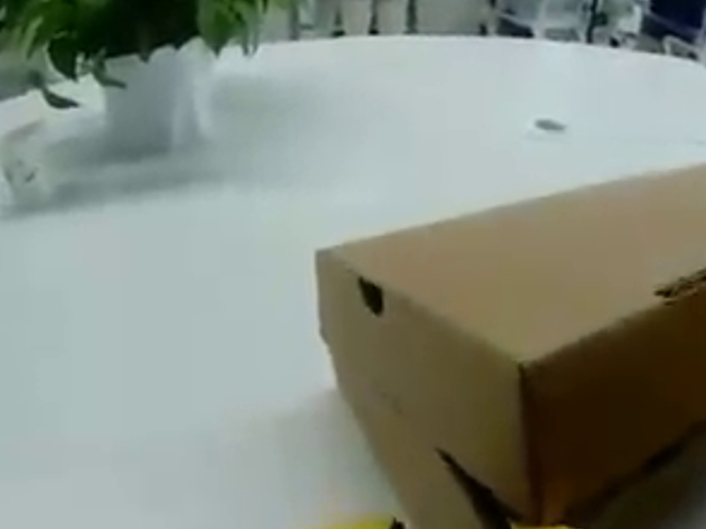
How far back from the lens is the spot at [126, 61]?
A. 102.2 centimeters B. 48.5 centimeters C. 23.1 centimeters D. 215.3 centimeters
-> B. 48.5 centimeters
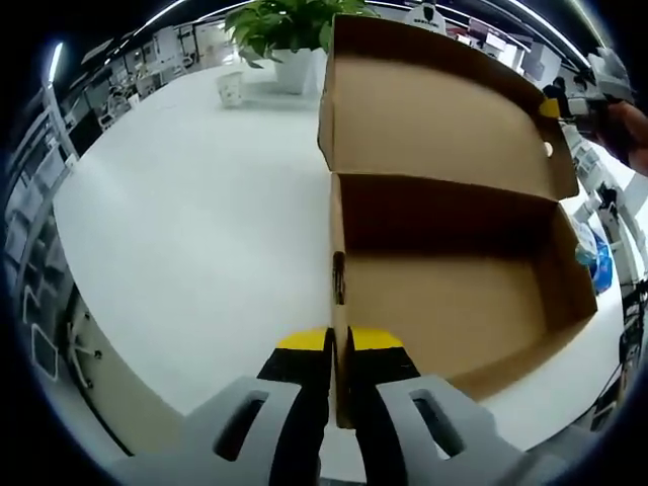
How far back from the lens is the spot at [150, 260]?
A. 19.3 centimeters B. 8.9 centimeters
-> A. 19.3 centimeters
